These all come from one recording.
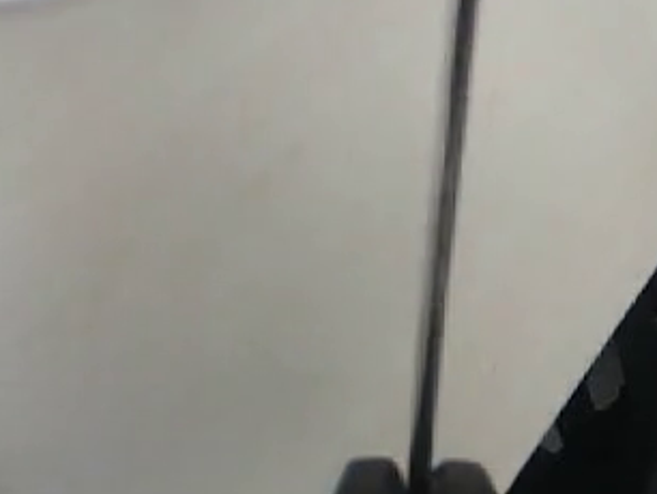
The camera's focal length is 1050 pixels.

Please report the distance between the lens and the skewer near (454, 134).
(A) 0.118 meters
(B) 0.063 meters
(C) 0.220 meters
(C) 0.220 meters
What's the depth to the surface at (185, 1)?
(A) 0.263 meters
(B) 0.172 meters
(B) 0.172 meters
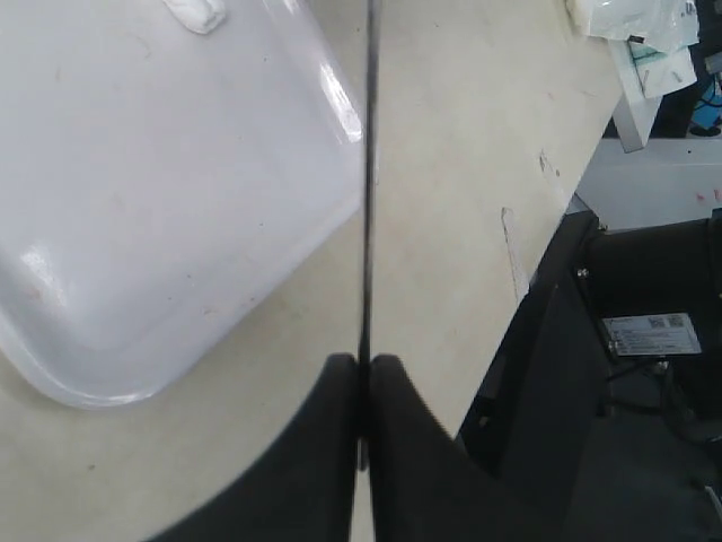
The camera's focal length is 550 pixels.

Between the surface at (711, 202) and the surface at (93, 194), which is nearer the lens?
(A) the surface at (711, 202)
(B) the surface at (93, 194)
(B) the surface at (93, 194)
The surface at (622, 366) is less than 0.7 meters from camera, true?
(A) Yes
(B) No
(A) Yes
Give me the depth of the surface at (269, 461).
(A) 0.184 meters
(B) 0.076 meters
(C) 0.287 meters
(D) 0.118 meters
(B) 0.076 meters
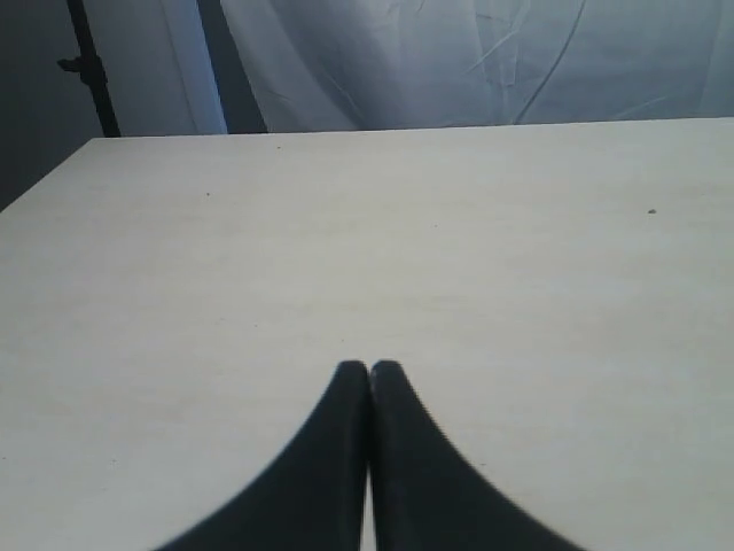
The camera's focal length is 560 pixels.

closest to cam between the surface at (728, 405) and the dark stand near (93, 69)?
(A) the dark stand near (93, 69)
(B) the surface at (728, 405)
(B) the surface at (728, 405)
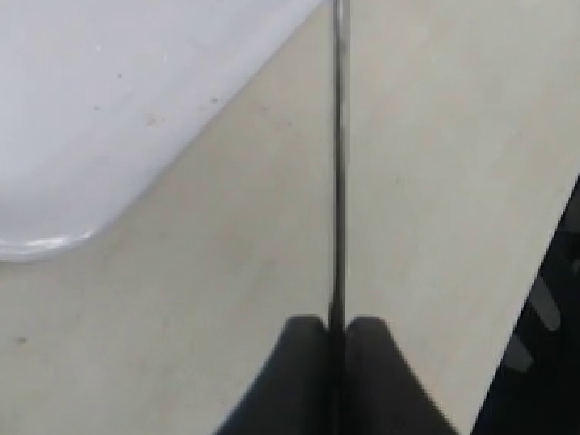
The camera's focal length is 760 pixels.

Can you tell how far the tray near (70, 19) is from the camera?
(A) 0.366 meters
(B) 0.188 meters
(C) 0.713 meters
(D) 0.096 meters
(B) 0.188 meters
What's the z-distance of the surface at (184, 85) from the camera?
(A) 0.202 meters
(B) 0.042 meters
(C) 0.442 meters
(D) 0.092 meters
(A) 0.202 meters
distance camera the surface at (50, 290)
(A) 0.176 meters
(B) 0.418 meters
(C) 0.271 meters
(A) 0.176 meters
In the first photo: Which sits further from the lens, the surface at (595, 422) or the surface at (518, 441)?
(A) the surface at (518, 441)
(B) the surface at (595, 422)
(B) the surface at (595, 422)
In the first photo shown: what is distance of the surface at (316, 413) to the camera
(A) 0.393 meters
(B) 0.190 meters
(B) 0.190 meters
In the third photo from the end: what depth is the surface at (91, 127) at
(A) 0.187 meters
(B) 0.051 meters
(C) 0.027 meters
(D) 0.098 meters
(A) 0.187 meters
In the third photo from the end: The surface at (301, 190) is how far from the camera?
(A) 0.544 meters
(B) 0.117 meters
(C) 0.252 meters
(C) 0.252 meters
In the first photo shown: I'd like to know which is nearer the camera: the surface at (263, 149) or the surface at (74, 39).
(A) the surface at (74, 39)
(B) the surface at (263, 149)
(A) the surface at (74, 39)
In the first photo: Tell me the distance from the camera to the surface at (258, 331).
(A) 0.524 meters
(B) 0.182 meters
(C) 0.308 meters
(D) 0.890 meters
(B) 0.182 meters
